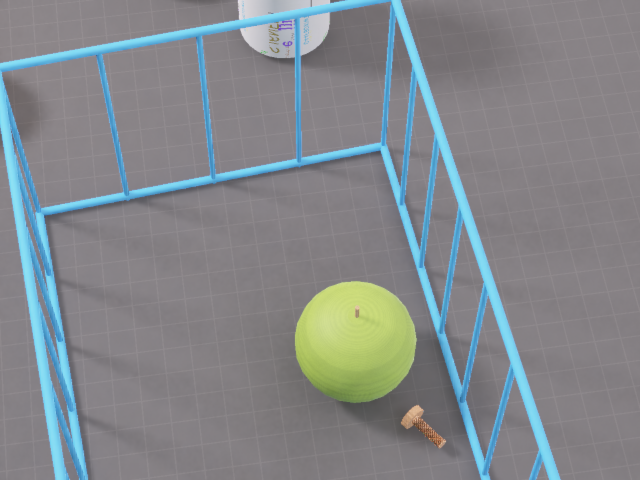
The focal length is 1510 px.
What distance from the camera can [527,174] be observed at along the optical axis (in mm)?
964

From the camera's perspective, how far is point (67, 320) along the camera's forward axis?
910 millimetres

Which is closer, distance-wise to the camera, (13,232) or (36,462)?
(36,462)

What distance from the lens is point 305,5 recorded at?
3.151 feet

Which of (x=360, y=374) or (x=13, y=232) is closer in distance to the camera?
(x=360, y=374)

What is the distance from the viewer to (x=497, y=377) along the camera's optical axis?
0.892m

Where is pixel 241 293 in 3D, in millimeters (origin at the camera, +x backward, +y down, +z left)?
(-920, 33, 48)

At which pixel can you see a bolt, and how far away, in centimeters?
[421, 425], 86.7 centimeters

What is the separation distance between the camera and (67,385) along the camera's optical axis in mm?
882

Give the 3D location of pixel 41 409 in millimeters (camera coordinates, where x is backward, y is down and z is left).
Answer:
(-880, 99, 162)

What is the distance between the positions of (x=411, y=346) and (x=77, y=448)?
0.654ft

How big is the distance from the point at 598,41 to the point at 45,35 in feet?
1.223

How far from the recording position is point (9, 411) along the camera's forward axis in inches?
34.63

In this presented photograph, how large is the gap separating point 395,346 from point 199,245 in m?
0.161

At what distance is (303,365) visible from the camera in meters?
0.854

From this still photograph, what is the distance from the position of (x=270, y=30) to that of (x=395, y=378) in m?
0.261

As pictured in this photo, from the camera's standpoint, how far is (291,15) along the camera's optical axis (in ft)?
2.729

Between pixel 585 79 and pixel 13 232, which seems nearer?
pixel 13 232
